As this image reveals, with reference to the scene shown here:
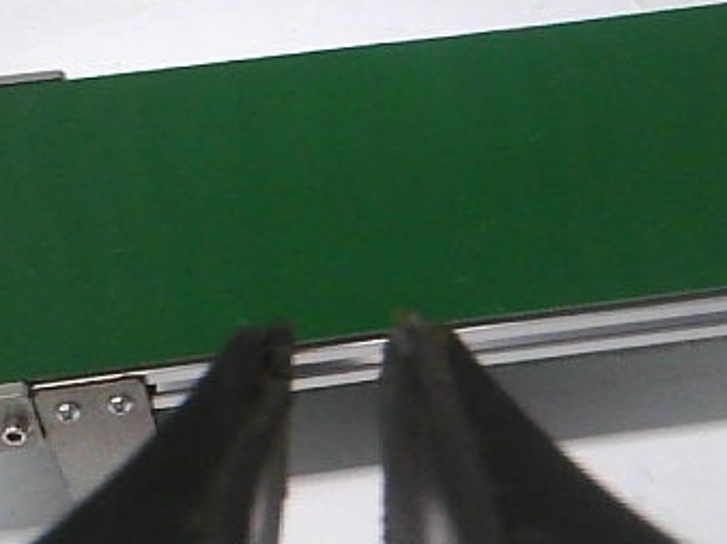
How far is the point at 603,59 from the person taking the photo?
1.378 ft

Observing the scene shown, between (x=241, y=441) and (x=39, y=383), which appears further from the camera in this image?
(x=39, y=383)

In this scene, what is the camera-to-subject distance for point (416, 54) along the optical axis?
426 mm

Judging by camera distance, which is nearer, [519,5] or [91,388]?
[91,388]

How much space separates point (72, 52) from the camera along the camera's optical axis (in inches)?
21.44

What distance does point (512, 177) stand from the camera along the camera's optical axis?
1.231ft

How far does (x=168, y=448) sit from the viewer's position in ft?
0.295

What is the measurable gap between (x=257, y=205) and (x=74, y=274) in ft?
0.217

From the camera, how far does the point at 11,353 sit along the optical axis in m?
0.329

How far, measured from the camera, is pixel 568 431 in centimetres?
38.9

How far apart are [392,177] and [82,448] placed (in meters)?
0.138

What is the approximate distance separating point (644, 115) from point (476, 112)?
62 mm

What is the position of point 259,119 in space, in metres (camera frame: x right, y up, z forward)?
(-0.040, 0.059, 0.401)

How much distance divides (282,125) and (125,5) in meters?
0.222

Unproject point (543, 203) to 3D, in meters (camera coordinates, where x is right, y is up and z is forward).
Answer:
(0.062, 0.024, 0.366)

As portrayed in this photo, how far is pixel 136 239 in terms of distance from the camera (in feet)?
1.184

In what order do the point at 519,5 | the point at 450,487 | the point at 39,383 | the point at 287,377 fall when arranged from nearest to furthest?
the point at 450,487, the point at 287,377, the point at 39,383, the point at 519,5

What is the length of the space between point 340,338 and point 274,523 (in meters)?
0.219

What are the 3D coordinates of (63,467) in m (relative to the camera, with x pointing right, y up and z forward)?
(-0.097, -0.062, 0.349)

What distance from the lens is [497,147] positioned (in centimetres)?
38.7

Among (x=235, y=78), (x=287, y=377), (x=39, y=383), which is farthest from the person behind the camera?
(x=235, y=78)

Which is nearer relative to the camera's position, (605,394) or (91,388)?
(91,388)

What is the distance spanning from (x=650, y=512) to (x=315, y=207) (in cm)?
15.0
